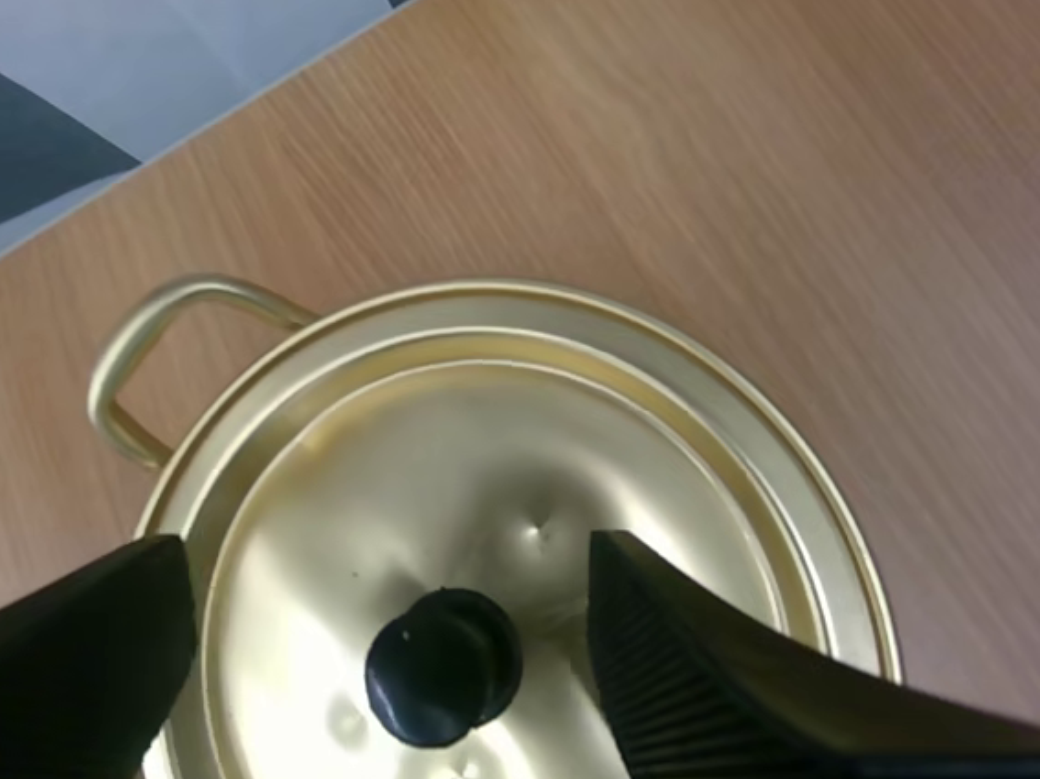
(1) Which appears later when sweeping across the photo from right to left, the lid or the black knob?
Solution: The black knob.
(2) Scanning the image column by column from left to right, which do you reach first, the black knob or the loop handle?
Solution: The loop handle.
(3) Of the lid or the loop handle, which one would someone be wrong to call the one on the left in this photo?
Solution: The lid.
